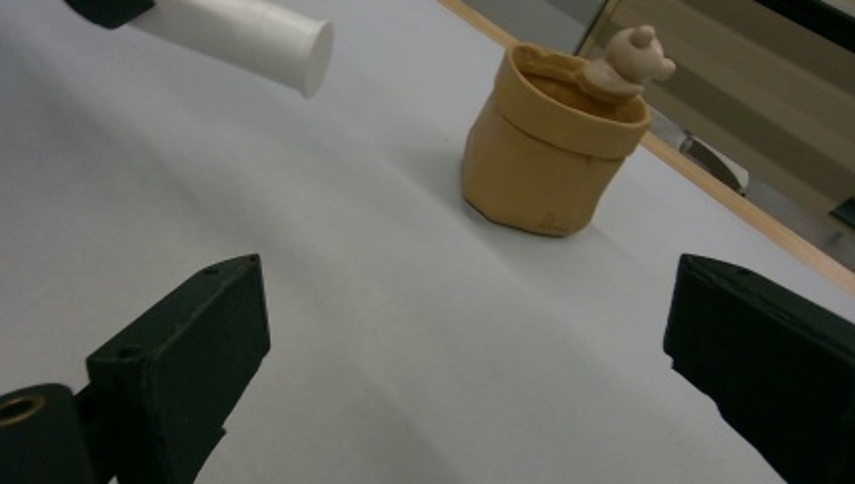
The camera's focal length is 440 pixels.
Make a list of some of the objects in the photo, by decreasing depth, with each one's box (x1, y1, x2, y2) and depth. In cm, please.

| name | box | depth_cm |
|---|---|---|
| beige bear figurine | [579, 26, 676, 97] | 20.7 |
| brown pot | [462, 44, 649, 236] | 20.2 |

